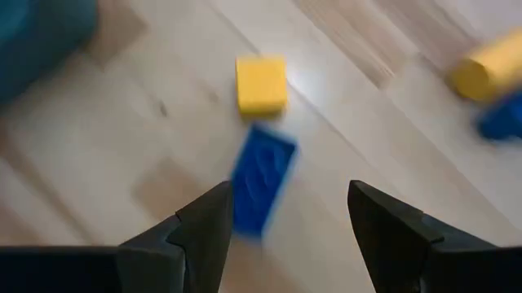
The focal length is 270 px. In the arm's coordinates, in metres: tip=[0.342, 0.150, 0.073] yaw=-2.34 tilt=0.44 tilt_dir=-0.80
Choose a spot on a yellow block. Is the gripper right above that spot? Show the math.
Yellow block: at (261, 85)
Going straight down, the gripper lands at: (280, 185)
Gap right in the picture ≈ -0.012 m
Gap up in the picture ≈ 0.060 m
Picture right, in the arm's axes = (cos(yaw), sin(yaw)) = (cos(-2.34), sin(-2.34)) = (-0.696, -0.718)
Picture up, in the arm's axes = (-sin(yaw), cos(yaw)) = (0.718, -0.696)
Move = gap right * picture right + gap up * picture up = -0.012 * (-0.696, -0.718) + 0.060 * (0.718, -0.696) = (0.051, -0.033) m
New position = tip + move = (0.342, 0.150) + (0.051, -0.033) = (0.393, 0.117) m
Length of the move = sqrt(0.051^2 + (-0.033)^2) = 0.061 m
Lined up (within 0.02 m)? 0.061 >= 0.02, so no
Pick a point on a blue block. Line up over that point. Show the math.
Blue block: at (261, 187)
Going straight down, the gripper lands at: (280, 185)
Gap right in the picture ≈ -0.012 m
Gap up in the picture ≈ -0.001 m
Picture right, in the arm's axes = (cos(yaw), sin(yaw)) = (cos(-2.34), sin(-2.34)) = (-0.696, -0.718)
Picture up, in the arm's axes = (-sin(yaw), cos(yaw)) = (0.718, -0.696)
Move = gap right * picture right + gap up * picture up = -0.012 * (-0.696, -0.718) + (-0.001) * (0.718, -0.696) = (0.008, 0.009) m
New position = tip + move = (0.342, 0.150) + (0.008, 0.009) = (0.350, 0.159) m
Length of the move = sqrt(0.008^2 + 0.009^2) = 0.012 m
Lined up already (within 0.02 m)? 0.012 < 0.02, so yes
